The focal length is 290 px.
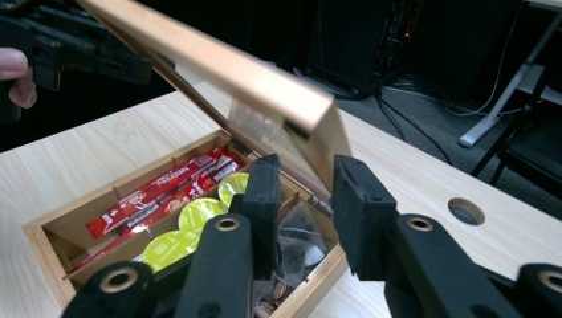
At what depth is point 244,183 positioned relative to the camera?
318 millimetres

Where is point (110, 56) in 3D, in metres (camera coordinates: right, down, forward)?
(-0.134, -0.082, 0.226)

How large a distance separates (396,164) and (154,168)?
1.215ft

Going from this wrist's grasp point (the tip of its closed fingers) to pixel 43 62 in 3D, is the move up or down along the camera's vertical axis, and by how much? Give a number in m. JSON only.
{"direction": "up", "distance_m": 0.076}

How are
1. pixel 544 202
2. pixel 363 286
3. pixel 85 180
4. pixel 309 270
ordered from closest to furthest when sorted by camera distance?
pixel 309 270 < pixel 363 286 < pixel 85 180 < pixel 544 202

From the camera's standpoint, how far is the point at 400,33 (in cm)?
185.7

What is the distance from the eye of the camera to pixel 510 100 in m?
1.690

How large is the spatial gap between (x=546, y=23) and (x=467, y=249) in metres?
1.790

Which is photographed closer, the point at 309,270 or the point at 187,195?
the point at 309,270

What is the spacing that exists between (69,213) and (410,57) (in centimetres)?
219.3

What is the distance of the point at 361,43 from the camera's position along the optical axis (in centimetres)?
165.3

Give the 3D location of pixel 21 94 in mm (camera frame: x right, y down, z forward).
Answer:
(-214, -54, 237)

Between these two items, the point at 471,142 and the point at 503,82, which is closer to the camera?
the point at 471,142

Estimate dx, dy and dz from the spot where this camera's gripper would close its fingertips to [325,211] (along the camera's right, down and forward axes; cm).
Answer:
(3.9, 4.6, 19.1)

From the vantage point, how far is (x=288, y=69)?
1.751 metres

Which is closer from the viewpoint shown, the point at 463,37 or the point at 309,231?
the point at 309,231

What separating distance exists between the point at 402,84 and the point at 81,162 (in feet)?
7.028

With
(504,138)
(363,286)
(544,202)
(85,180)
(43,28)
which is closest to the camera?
(43,28)

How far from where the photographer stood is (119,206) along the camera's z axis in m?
0.281

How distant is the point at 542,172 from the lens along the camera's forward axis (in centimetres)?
84.7

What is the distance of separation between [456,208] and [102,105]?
95.2cm

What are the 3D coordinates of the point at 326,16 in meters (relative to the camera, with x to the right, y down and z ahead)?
(0.275, -0.839, 1.677)

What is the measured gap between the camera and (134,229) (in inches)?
10.98

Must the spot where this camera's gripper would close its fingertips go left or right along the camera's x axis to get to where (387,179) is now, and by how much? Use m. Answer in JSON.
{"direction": "right", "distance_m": 0.160}

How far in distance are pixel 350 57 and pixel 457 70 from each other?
0.601 meters

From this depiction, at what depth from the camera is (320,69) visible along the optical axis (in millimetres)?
1896

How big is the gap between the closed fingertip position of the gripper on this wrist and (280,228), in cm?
18.9
